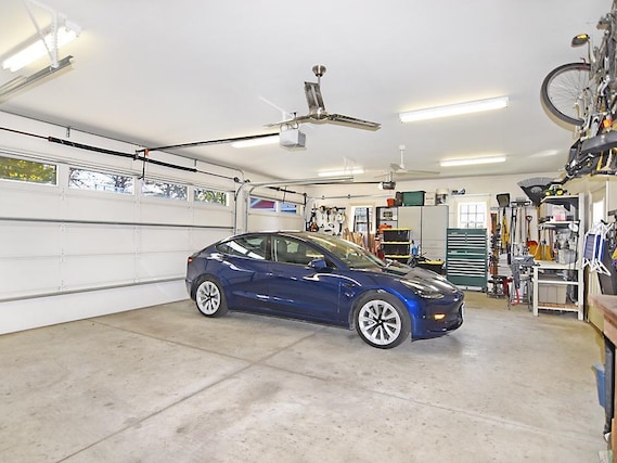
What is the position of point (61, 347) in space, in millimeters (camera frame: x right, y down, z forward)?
(-2691, 1267, 3890)

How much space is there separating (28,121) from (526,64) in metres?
5.80

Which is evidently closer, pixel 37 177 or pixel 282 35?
pixel 282 35

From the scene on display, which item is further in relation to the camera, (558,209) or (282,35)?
(558,209)

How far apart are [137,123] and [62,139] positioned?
1108mm

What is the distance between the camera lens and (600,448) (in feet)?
6.44

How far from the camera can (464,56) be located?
2758mm

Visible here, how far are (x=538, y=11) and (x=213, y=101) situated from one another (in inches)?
122

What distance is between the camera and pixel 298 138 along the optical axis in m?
4.27

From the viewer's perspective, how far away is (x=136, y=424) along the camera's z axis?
7.52 ft

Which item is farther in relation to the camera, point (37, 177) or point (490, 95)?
point (37, 177)

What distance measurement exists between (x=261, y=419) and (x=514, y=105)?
3984 millimetres

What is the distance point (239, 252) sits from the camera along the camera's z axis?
16.4 ft

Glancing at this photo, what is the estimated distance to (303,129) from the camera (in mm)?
4882

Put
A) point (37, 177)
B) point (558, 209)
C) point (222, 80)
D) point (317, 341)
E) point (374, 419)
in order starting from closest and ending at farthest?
point (374, 419) → point (222, 80) → point (317, 341) → point (37, 177) → point (558, 209)

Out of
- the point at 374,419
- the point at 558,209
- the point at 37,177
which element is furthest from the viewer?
the point at 558,209

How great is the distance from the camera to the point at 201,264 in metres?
5.19

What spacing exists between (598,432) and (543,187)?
16.5ft

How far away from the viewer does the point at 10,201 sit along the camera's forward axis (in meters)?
4.43

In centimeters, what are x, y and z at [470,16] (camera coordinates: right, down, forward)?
(107, -141, 224)

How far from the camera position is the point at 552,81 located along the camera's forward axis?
288 cm

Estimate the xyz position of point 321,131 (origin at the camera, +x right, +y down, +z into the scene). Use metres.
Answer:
(0.20, -1.45, 5.04)

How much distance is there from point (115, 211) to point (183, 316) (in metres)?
2.00
